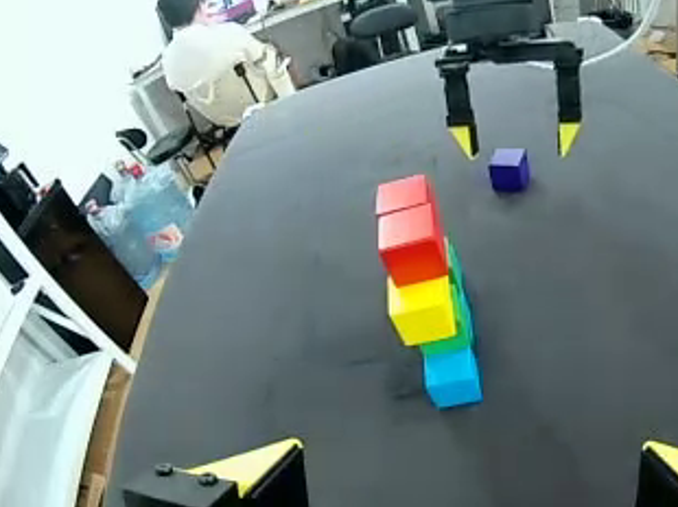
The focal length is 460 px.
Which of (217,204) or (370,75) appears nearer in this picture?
(217,204)

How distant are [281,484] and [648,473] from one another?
0.095 m

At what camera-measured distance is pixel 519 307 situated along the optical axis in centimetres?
31.7

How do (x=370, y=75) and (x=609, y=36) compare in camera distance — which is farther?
(x=370, y=75)

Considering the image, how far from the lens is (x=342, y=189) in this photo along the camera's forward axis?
0.528 m

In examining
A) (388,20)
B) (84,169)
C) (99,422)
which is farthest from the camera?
(84,169)

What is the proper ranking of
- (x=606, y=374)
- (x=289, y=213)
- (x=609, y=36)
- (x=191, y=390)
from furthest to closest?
(x=609, y=36), (x=289, y=213), (x=191, y=390), (x=606, y=374)

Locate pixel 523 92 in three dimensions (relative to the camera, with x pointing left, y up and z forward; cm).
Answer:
(-23.2, 21.8, 54.7)

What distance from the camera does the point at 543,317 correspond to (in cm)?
30.2

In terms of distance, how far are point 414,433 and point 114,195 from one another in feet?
7.304

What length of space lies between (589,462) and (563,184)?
26.8cm

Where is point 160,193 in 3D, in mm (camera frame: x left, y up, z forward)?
(846, 279, 2031)

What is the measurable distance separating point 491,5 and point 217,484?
34.8cm

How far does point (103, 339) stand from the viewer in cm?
161.9

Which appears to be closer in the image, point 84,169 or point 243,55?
point 243,55

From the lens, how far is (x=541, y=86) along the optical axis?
54.4 cm

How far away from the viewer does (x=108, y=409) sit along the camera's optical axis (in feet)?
5.359

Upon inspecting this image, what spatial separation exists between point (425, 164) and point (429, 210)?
0.880ft

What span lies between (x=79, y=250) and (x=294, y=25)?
180.8 centimetres

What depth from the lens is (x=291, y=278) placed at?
0.448m

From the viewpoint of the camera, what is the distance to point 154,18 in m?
2.718

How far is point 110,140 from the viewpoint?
2.450m

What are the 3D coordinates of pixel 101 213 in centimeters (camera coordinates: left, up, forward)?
(110.7, 19.2, 191.2)
